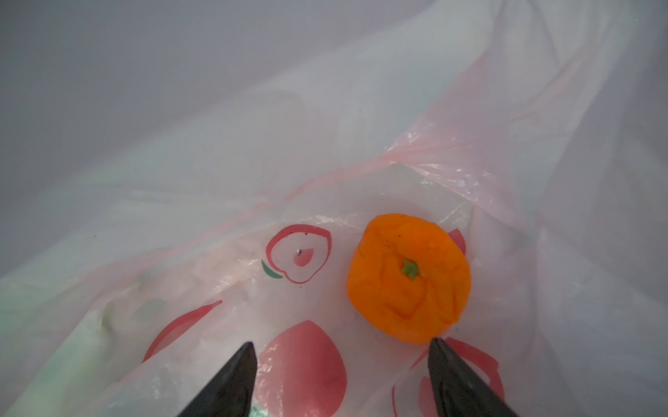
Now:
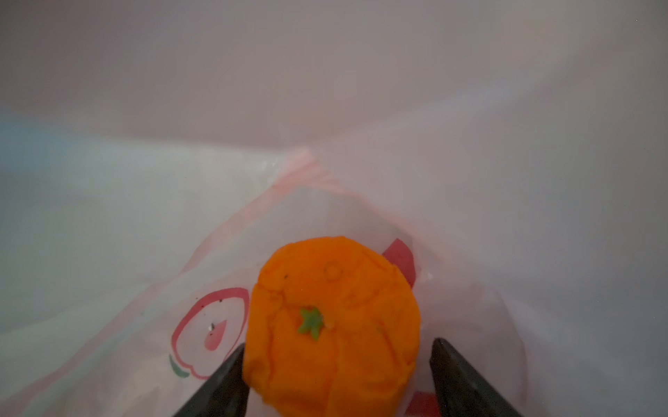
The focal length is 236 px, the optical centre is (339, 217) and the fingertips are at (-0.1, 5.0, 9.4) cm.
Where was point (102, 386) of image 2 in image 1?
[201, 268]
